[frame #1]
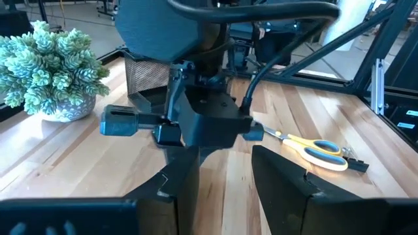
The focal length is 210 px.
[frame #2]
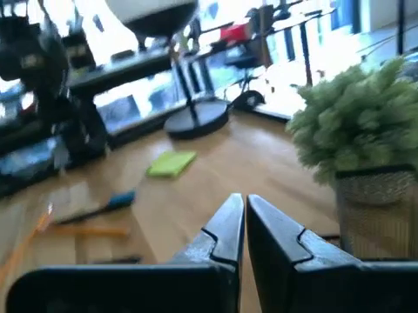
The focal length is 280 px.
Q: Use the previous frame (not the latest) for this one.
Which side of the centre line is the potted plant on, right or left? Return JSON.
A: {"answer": "left"}
